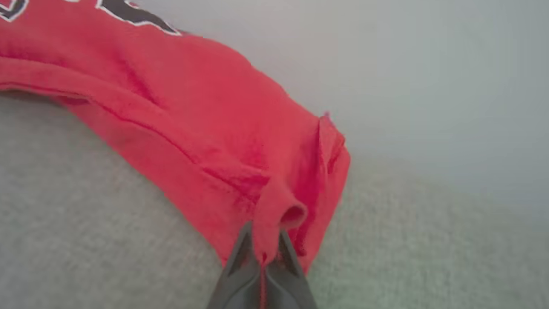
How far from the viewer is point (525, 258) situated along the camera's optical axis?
0.161 m

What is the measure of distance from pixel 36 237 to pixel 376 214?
156 mm

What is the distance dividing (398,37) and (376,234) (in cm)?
16.2

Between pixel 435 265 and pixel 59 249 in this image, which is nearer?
pixel 59 249

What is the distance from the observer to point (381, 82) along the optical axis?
26.8cm

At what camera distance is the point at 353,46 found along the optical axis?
250 millimetres

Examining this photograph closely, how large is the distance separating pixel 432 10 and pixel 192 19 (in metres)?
0.189

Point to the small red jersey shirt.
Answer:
(164, 100)

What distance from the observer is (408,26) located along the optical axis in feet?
0.755

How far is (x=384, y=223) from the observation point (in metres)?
0.155

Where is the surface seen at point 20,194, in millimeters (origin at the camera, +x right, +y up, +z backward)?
(-110, -17, -121)

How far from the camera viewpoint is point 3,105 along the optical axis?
15.6cm

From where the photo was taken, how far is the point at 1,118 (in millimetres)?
150

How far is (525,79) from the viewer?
0.235 metres

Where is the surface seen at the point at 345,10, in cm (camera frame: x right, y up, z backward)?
(5.3, 10.7, -23.3)

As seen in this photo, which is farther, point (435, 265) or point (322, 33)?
point (322, 33)

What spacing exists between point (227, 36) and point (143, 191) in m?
0.182

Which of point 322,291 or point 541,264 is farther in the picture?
point 541,264
